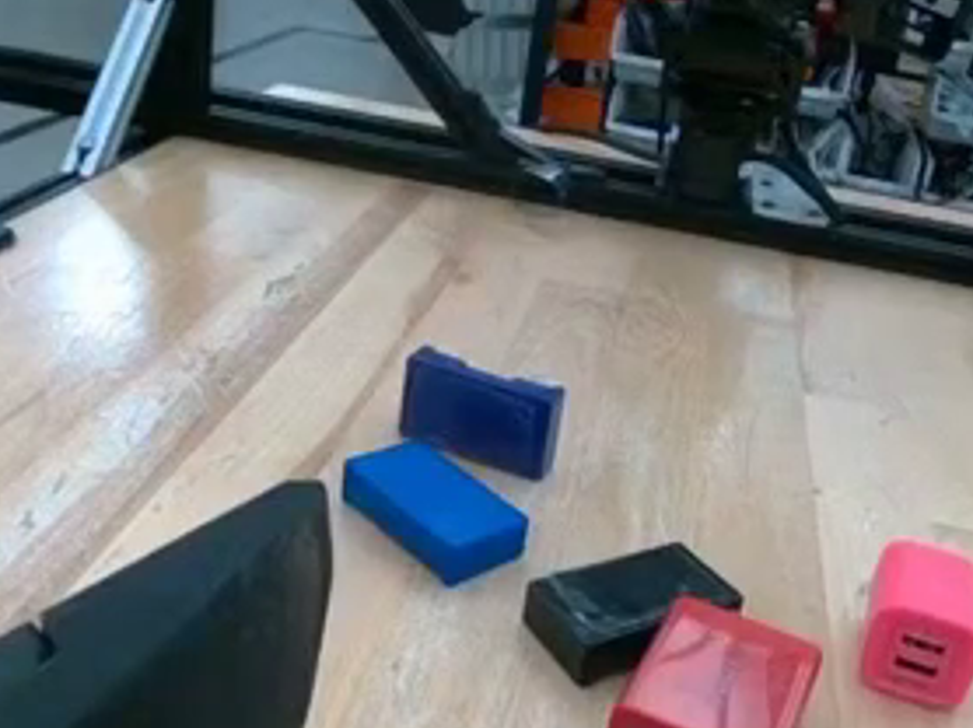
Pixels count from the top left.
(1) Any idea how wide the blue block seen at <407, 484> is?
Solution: Approx. 1.3 inches.
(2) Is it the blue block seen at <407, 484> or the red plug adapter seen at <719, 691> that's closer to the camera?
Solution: The red plug adapter.
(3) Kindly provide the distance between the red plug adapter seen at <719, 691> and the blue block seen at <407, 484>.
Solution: Approx. 5.4 inches.
